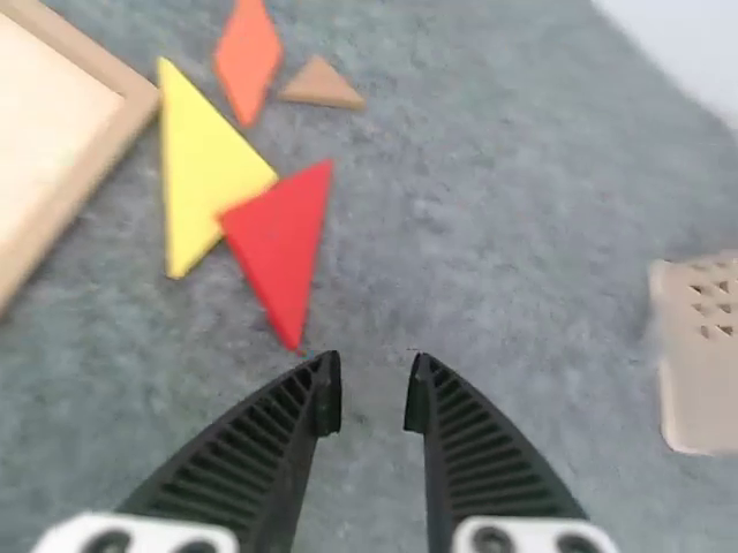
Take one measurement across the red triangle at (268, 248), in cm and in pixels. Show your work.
Actual size: about 4.3 cm
Edges: (228, 241), (316, 257)
Apparent size = sqrt((316 - 228)^2 + (257 - 241)^2) = 89 px
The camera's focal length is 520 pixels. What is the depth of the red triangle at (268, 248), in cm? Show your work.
Depth = focal length * actual size / apparent size = 520 * 4.3 / 89 = 25.1 cm
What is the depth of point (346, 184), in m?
0.275
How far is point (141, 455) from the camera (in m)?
0.203
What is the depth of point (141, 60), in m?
0.230
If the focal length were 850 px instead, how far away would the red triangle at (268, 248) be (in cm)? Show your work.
Depth = focal length * actual size / apparent size = 850 * 4.3 / 89 = 41.1 cm
